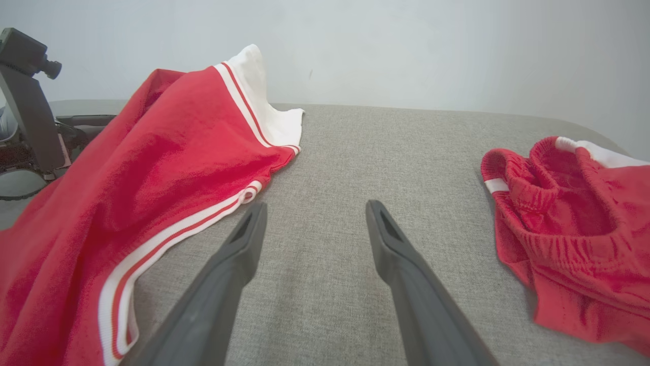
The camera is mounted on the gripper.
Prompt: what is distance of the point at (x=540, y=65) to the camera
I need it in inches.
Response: 14.7

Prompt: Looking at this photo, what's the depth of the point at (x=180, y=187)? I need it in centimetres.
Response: 17.7

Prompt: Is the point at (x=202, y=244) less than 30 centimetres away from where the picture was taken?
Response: yes

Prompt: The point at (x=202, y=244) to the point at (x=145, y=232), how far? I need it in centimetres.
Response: 3.8

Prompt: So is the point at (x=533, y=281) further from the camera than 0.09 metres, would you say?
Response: yes

